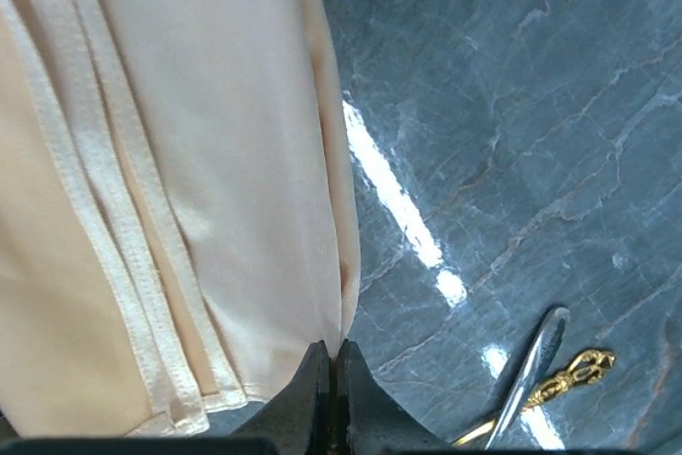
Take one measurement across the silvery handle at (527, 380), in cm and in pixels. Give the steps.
Physical size ≈ 7.2 cm
Opposite edges: (501, 437), (562, 306)
Apparent size = √((562 − 501)² + (437 − 306)²) = 145 px
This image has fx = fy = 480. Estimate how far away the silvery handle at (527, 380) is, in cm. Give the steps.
Distance = focal length × physical size / apparent size = 480 × 7.2 / 145 = 23.8 cm
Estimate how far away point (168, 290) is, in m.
0.18
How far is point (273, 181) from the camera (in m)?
0.17
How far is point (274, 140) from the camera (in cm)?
16.1
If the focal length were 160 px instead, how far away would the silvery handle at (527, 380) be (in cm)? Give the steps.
Distance = focal length × physical size / apparent size = 160 × 7.2 / 145 = 7.9 cm
